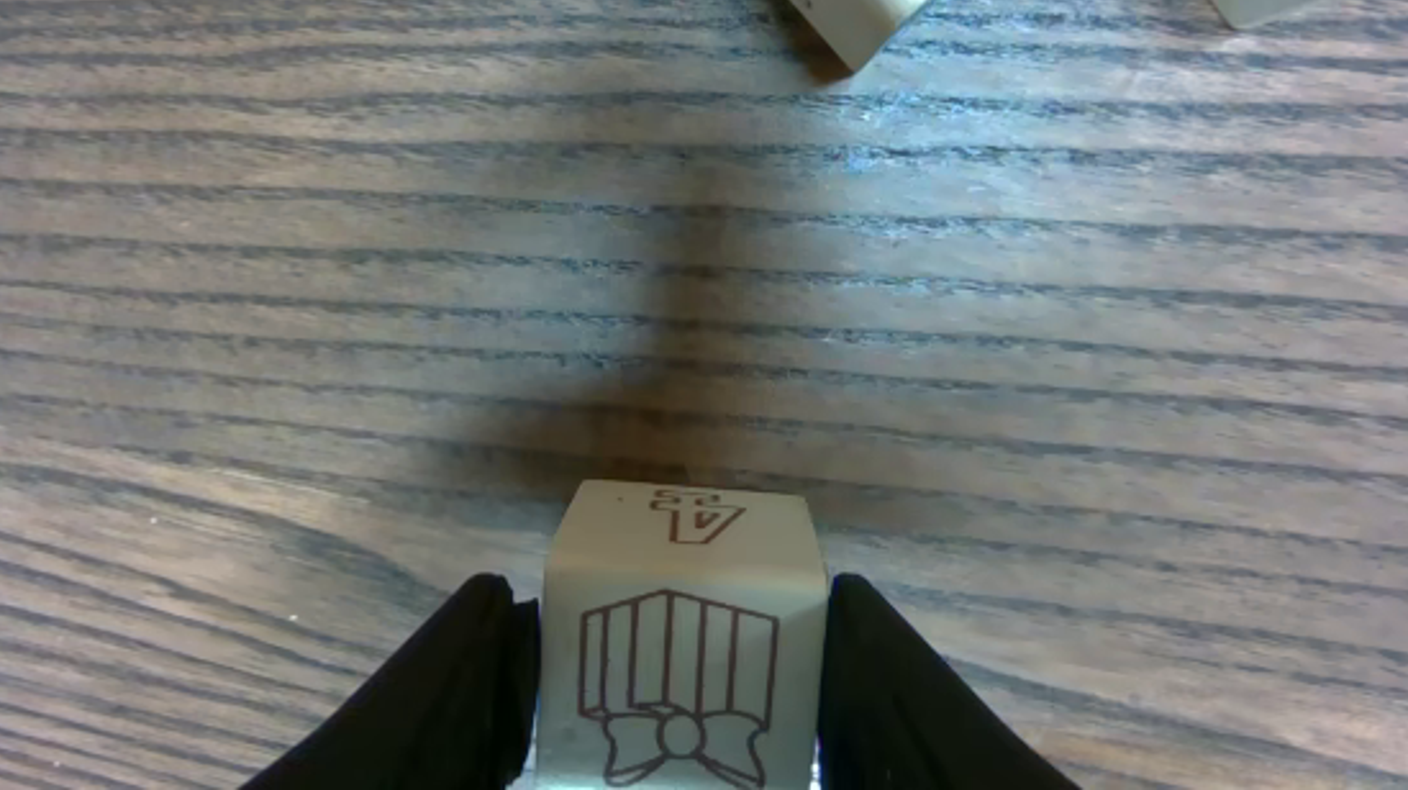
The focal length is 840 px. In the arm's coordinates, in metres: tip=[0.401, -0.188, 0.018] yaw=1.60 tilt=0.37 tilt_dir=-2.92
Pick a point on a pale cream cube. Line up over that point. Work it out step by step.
Pale cream cube: at (678, 621)
Where the gripper would land: (637, 625)
Error right in the picture ≈ 0.005 m
Error up in the picture ≈ 0.005 m
Picture right, in the arm's axes = (cos(yaw), sin(yaw)) = (cos(1.60), sin(1.60)) = (-0.029, 1.000)
Picture up, in the arm's axes = (-sin(yaw), cos(yaw)) = (-1.000, -0.029)
Move = error right × picture right + error up × picture up = 0.005 × (-0.029, 1.000) + 0.005 × (-1.000, -0.029) = (-0.005, 0.005) m
Target = tip + move = (0.401, -0.188) + (-0.005, 0.005) = (0.396, -0.183) m
Length of the move = √((-0.005)² + 0.005²) = 0.007 m
Already lined up (within 0.02 m)? 0.007 < 0.02, so yes
